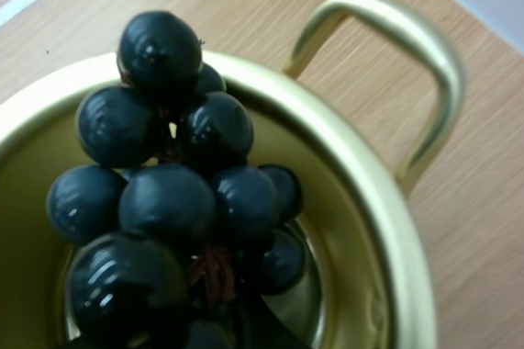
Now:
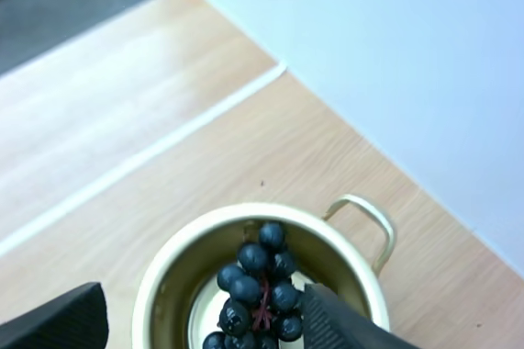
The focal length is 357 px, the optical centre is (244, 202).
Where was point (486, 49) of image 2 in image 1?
out of view
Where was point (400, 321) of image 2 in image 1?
[440, 276]
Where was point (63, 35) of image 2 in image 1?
out of view
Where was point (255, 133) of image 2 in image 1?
out of view
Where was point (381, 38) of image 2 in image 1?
out of view
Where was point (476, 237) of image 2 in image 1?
out of view
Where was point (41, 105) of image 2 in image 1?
out of view
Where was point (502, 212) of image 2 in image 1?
out of view
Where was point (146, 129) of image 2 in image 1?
out of view
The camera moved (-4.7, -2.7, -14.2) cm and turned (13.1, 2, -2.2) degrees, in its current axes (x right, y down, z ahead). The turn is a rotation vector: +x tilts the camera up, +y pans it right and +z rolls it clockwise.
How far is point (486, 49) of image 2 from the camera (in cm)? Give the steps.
Same point in image 1: out of view, so can't triangulate
Estimated depth ≈ 21.5 cm
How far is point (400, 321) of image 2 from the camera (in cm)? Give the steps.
Same point in image 1: (440, 276)
Lens distortion: small
With the camera's turn undone = (440, 276) rotated by (-13.1, -2, 2.2) degrees = (434, 373)
Shift in y = 373 - 321 = 52 px
Pixels from centre = 373 - 202 = 171 px
Depth = (focal length * move down - pixels from centre * move ahead) / shift = (357 * (-2.7) - 171 * (-14.2)) / 52 = (-963.9 - (-2428.2)) / 52 = 1464.3 / 52 = 28.2 cm
